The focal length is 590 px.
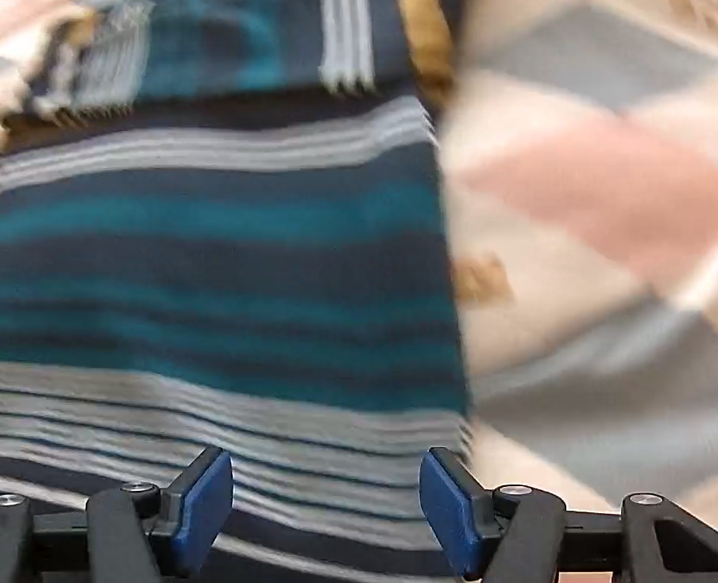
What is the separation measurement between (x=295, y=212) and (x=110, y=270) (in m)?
0.125

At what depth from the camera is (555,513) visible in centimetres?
8.7

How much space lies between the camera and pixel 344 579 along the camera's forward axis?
0.817 ft

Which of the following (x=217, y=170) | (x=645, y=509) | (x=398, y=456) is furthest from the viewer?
(x=217, y=170)

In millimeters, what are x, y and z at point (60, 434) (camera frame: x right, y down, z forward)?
(-176, 83, 313)

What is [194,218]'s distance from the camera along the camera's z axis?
0.375m

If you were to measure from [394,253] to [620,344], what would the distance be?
134 mm

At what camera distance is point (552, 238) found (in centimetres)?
33.4

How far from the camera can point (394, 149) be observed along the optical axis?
0.376 metres

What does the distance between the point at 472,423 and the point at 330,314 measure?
0.318 ft

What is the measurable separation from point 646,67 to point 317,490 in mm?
389

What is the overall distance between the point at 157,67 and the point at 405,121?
244 millimetres

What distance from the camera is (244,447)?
0.290 metres

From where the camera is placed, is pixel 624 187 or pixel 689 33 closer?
pixel 624 187

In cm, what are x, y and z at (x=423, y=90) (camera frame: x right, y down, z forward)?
(4.7, -14.3, 40.7)

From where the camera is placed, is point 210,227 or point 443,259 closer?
point 443,259

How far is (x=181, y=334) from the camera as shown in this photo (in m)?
0.330

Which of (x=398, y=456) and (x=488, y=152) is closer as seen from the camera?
(x=398, y=456)

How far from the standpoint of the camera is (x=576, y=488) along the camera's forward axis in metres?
0.262

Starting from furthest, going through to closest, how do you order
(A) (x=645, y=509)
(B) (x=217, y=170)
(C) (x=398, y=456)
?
(B) (x=217, y=170) > (C) (x=398, y=456) > (A) (x=645, y=509)

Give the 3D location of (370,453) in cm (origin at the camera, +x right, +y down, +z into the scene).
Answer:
(0.6, 7.8, 28.0)

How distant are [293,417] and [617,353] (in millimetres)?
174

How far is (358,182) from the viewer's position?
371mm
